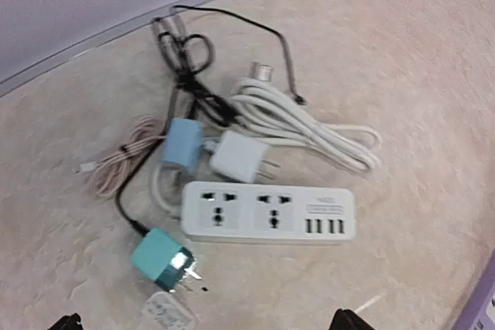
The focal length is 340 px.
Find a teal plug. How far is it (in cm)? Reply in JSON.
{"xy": [159, 256], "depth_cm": 28.2}
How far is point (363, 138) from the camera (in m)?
0.35
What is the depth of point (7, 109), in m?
0.37
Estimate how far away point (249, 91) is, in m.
0.33
